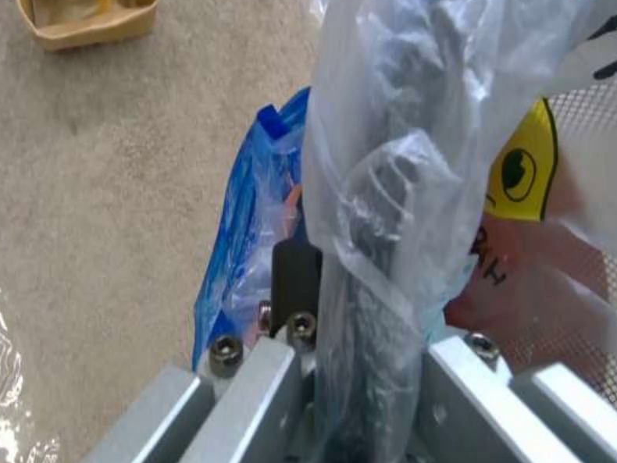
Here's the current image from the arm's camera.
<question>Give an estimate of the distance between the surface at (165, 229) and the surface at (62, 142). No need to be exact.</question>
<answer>14 centimetres</answer>
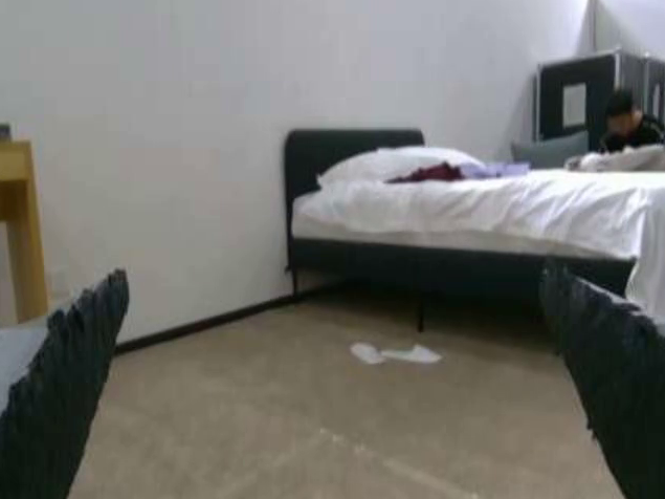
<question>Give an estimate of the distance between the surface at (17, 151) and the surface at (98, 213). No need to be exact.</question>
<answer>59 centimetres</answer>
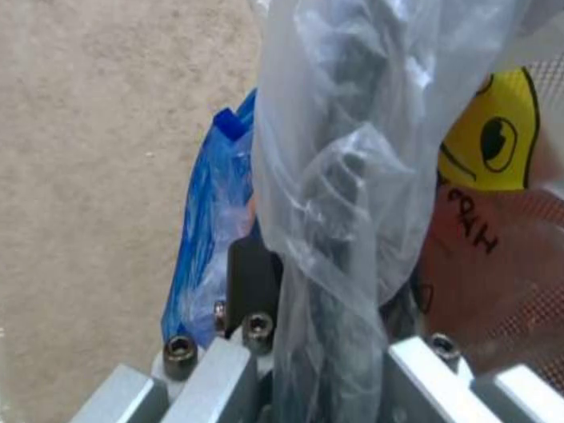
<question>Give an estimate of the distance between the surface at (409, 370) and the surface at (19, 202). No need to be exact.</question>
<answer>49 centimetres</answer>
